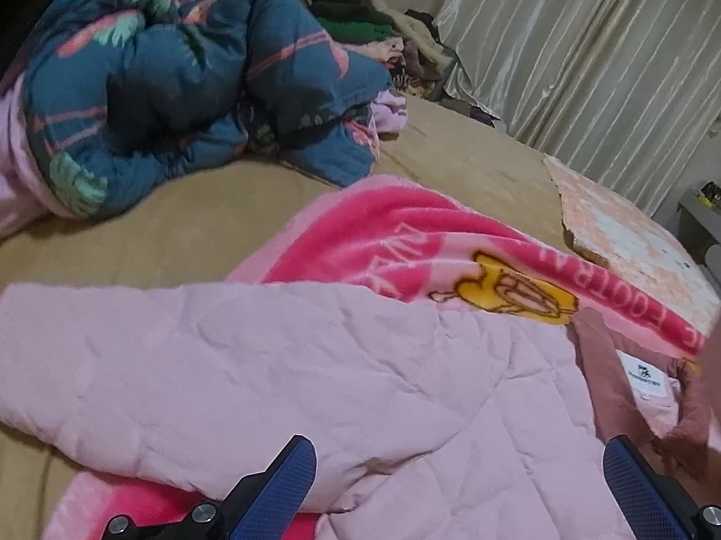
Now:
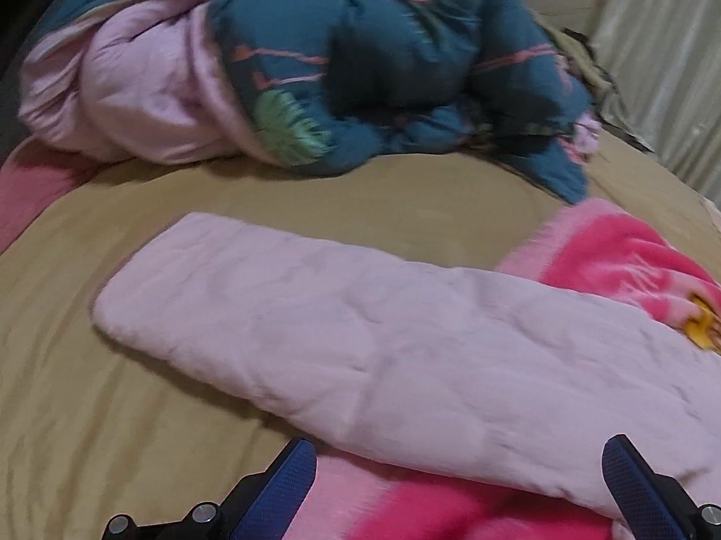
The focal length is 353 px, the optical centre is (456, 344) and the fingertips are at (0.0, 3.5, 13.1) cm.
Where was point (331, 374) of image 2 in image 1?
[65, 406]
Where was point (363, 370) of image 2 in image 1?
[82, 398]
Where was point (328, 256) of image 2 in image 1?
[86, 303]
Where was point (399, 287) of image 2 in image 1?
[126, 319]
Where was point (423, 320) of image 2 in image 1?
[126, 346]
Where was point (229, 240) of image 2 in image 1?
[28, 306]
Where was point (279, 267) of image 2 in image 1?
[54, 322]
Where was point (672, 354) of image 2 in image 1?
[388, 326]
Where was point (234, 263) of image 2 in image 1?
[28, 326]
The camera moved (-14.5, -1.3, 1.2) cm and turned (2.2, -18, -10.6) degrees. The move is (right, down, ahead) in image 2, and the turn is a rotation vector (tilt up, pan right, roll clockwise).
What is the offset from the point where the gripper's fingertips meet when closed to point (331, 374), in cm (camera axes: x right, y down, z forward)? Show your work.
Match in image 1: (65, 406)
Lens distortion: too large to triangulate
Estimated depth ≈ 17.5 cm
Right of the camera ≈ -6.5 cm
Down from the camera ≈ 1.6 cm
From the fingertips = (right, down, depth) - fingertips = (-6.5, 1.6, 17.5) - (0.0, 3.5, 13.1) = (-6.5, -1.9, 4.4) cm
Is that point where the fingertips would close? no
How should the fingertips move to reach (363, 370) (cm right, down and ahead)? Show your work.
Match in image 1: (82, 398)
Lens distortion: too large to triangulate
Estimated depth ≈ 17.8 cm
Right of the camera = (x - centre x) × depth / focal length = (363 - 456) × 17.8 / 353 = -4.7 cm
Down from the camera = (y - centre y) × depth / focal length = (370 - 344) × 17.8 / 353 = 1.3 cm
From the fingertips = (right, down, depth) - fingertips = (-4.7, 1.3, 17.8) - (0.0, 3.5, 13.1) = (-4.7, -2.2, 4.7) cm
Is that point where the fingertips would close? no
